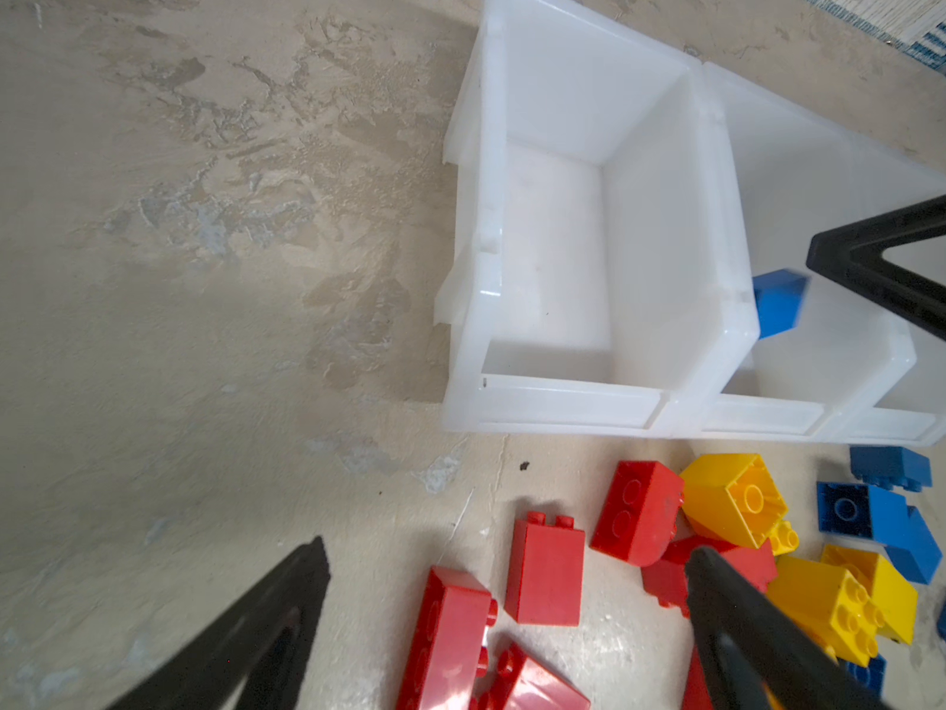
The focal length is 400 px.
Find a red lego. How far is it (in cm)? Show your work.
Pixel: (546, 560)
Edges: (509, 566), (582, 571)
Apparent span = √((582 − 509)² + (571 − 566)²) = 73 px
True span ≈ 3.5 cm
Depth = focal length × true span ÷ apparent span = 400 × 3.5 ÷ 73 = 19.2 cm
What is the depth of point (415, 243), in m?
0.212
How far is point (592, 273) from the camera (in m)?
0.246
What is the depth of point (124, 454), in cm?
14.9
